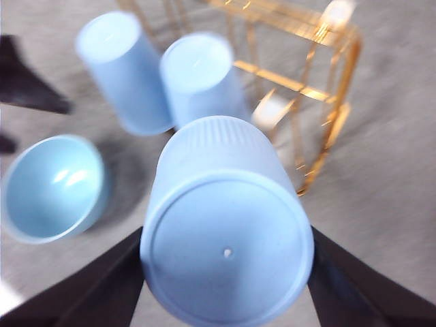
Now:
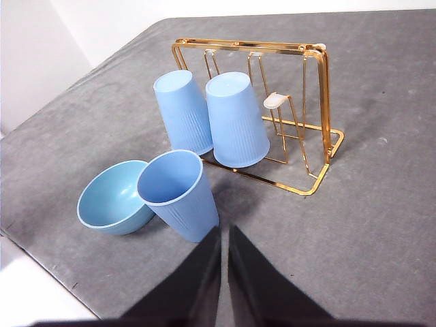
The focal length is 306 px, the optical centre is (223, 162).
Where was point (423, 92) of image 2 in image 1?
out of view
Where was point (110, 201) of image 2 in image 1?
[43, 189]
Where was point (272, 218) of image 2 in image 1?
hidden
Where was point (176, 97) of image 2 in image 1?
[115, 70]
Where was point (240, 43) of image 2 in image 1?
out of view
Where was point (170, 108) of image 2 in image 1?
[109, 84]
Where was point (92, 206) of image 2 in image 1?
[19, 200]
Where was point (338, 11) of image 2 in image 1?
out of view
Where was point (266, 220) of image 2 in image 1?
hidden
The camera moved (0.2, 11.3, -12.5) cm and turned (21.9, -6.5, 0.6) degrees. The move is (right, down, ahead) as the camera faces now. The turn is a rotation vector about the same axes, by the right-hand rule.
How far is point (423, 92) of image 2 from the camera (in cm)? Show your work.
Match in image 1: out of view, so can't triangulate
Depth ~ 47.1 cm
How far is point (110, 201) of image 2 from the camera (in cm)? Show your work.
Match in image 1: (43, 189)
Lens distortion: small
Corrected for the turn = (43, 189) rotated by (-21.9, 6.5, -0.6) degrees = (71, 314)
Shift in y = 314 - 201 = 113 px
Pixels from centre = 314 - 162 = 152 px
Depth = (focal length * move down - pixels from centre * move ahead) / shift = (306 * 11.3 - 152 * (-12.5)) / 113 = (3457.8 - (-1900)) / 113 = 5357.8 / 113 = 47.4 cm
